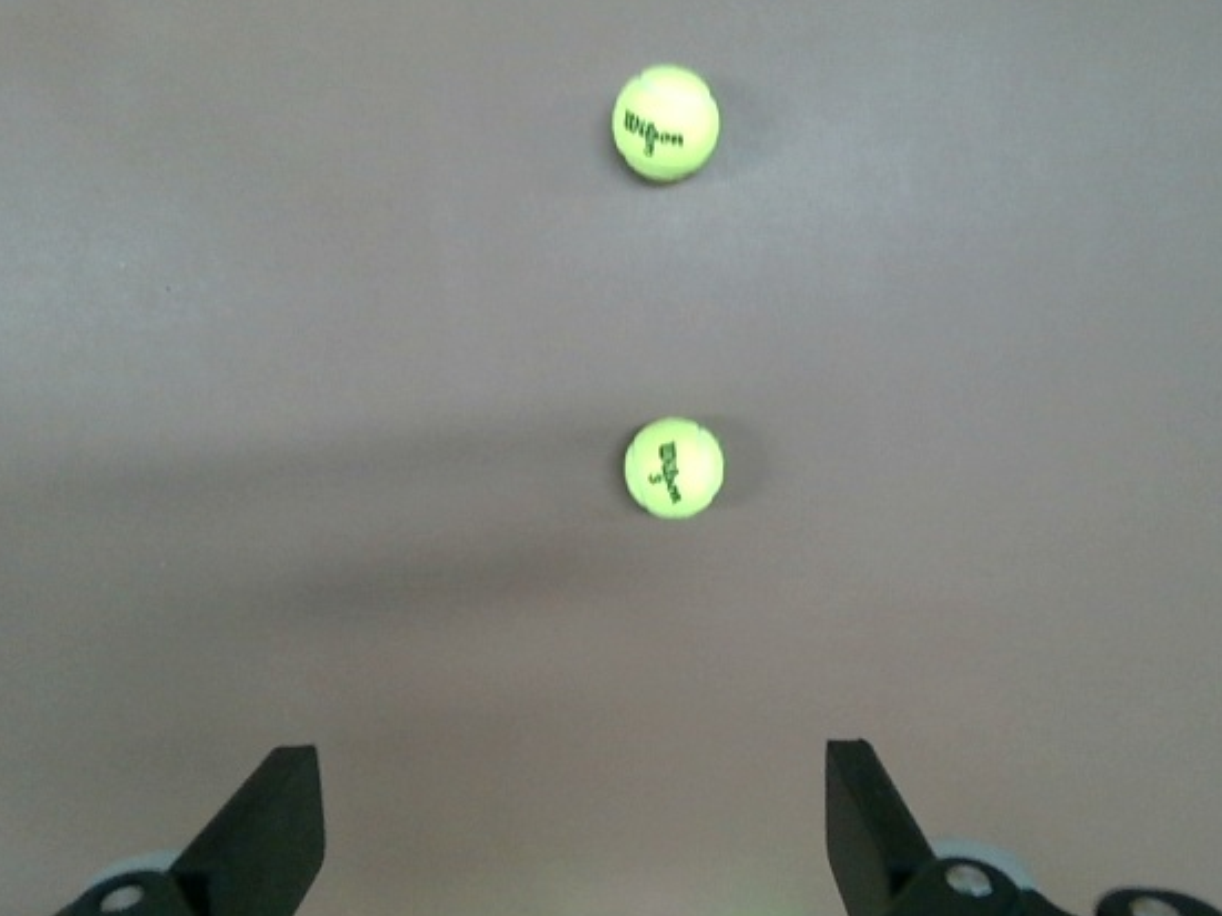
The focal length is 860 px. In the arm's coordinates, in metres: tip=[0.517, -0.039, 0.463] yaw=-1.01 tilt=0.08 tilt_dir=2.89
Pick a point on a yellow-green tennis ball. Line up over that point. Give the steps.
Yellow-green tennis ball: pixel (673, 458)
Spot straight below the gripper: (648, 414)
Offset right in the image ≈ 0.017 m
Offset up in the image ≈ -0.021 m
Image right, in the arm's axes = (cos(yaw), sin(yaw)) = (cos(-1.01), sin(-1.01)) = (0.532, -0.847)
Image up, in the arm's axes = (-sin(yaw), cos(yaw)) = (0.847, 0.532)
Move = offset right * image right + offset up * image up = 0.017 * (0.532, -0.847) + (-0.021) * (0.847, 0.532) = (-0.009, -0.026) m
Target = tip + move = (0.517, -0.039) + (-0.009, -0.026) = (0.508, -0.065) m
Distance to move = sqrt((-0.009)^2 + (-0.026)^2) = 0.028 m
Already lined up (within 0.02 m)? 0.028 >= 0.02, so no
